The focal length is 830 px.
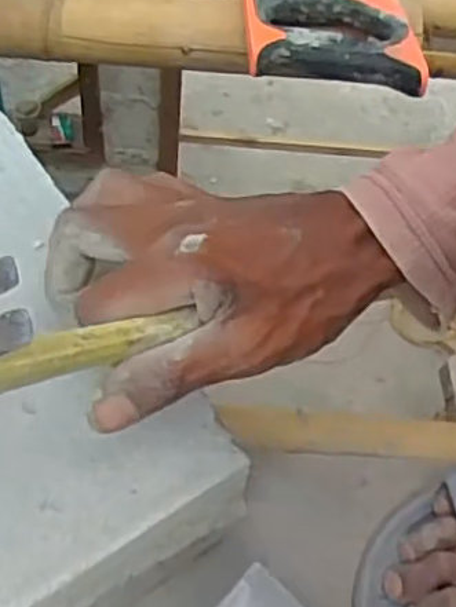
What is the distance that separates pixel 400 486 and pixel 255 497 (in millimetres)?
81

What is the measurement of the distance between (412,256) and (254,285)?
0.064 m

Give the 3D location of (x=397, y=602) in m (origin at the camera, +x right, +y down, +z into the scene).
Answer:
(0.086, 0.149, 0.438)

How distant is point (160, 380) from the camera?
1.058ft

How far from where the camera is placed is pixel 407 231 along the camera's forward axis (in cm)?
32.2

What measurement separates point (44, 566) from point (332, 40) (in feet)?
1.190

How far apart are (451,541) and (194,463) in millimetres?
150

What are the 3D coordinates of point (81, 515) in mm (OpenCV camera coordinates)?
(-59, 84, 347)

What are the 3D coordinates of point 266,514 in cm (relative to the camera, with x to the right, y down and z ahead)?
(2.1, 11.1, 45.8)

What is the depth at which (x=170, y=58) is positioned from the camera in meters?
0.616

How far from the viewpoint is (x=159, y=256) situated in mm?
321

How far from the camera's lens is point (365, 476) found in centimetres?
47.2

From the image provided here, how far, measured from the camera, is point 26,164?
432 millimetres

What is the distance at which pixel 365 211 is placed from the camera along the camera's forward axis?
32.6cm

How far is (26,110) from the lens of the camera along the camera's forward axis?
2.046m

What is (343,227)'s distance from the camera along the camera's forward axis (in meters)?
0.328
